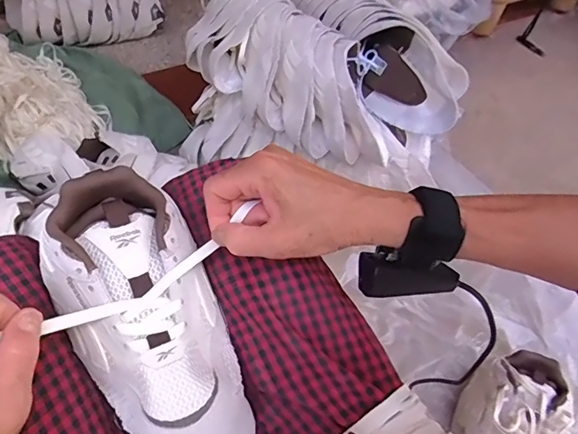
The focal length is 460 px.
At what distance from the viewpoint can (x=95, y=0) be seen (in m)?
1.078

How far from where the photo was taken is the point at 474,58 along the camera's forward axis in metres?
1.418

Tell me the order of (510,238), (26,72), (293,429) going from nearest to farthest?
(510,238) → (293,429) → (26,72)

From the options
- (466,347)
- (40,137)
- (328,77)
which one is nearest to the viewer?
(328,77)

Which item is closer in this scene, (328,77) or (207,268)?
(207,268)

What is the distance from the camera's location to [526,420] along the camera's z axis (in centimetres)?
69.5

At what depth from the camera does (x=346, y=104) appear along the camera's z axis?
659 millimetres

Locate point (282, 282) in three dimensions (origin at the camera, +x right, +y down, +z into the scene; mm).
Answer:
(-6, 52, 368)

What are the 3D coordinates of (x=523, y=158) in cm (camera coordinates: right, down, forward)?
(57.2, -14.6, 118.8)

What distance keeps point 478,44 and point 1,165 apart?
1311 mm

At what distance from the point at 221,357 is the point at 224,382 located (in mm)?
21

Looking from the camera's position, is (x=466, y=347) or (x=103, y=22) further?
(x=103, y=22)

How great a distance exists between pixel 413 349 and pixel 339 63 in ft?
1.629

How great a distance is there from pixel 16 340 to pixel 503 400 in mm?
668

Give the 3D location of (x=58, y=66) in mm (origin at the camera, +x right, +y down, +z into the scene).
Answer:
(-561, -366, 1046)

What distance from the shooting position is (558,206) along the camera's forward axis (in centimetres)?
32.3

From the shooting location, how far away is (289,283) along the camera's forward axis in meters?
0.369

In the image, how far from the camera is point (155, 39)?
1210 millimetres

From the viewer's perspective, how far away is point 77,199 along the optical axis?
1.098 ft

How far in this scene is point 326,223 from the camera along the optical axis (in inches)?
12.23

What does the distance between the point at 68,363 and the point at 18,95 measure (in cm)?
79.0

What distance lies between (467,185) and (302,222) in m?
0.754

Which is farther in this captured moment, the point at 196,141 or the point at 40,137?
the point at 196,141
